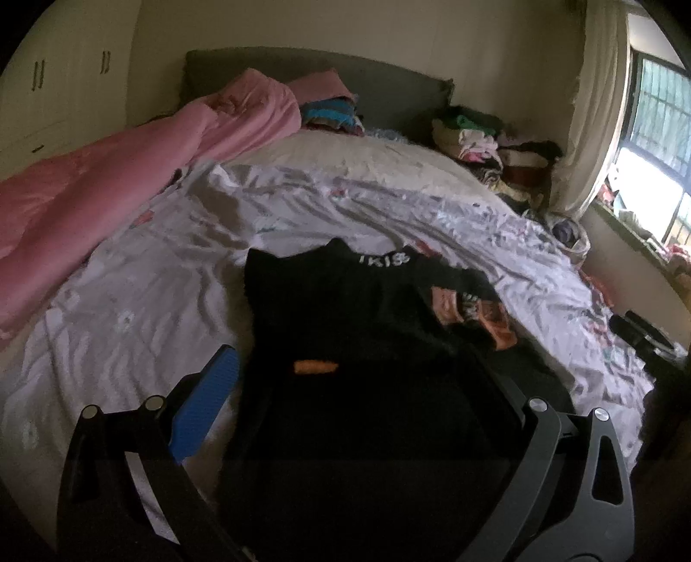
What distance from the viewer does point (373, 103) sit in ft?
5.494

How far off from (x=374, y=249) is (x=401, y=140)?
156.1 centimetres

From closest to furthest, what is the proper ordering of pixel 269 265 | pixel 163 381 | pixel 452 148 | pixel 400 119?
1. pixel 163 381
2. pixel 269 265
3. pixel 452 148
4. pixel 400 119

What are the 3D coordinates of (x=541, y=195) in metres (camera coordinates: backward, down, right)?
(-1.554, -0.609, 1.492)

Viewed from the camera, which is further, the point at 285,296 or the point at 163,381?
the point at 285,296

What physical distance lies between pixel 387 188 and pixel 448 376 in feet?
1.801

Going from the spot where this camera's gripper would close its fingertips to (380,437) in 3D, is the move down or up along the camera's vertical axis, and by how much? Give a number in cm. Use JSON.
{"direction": "down", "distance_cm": 10.3}

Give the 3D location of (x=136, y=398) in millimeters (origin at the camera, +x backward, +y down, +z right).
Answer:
(-175, 117, -199)

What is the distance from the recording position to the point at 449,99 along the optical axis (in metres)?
1.695

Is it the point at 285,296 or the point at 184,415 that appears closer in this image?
the point at 184,415

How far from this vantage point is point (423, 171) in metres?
1.079

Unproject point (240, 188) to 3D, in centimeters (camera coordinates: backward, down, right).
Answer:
(-55.9, -20.1, -24.2)

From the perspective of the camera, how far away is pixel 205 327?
0.261 metres

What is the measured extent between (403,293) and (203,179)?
1.670ft

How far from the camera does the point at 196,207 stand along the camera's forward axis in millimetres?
478

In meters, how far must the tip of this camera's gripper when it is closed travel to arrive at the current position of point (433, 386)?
0.169

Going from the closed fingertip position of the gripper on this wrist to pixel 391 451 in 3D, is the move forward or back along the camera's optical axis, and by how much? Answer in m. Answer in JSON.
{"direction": "forward", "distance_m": 0.055}

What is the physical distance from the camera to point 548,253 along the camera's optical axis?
0.638 meters

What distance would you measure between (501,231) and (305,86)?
4.951 feet

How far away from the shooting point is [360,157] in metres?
1.069

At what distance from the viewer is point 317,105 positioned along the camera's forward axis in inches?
53.79

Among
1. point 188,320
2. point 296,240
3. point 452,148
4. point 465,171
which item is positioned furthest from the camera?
point 452,148

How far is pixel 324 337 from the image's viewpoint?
0.856 feet

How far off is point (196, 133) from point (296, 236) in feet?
1.765

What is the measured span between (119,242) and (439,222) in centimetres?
66.9

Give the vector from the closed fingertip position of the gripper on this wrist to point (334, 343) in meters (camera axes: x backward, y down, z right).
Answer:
(-0.126, 0.033, -0.011)

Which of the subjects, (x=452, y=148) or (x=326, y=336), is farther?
(x=452, y=148)
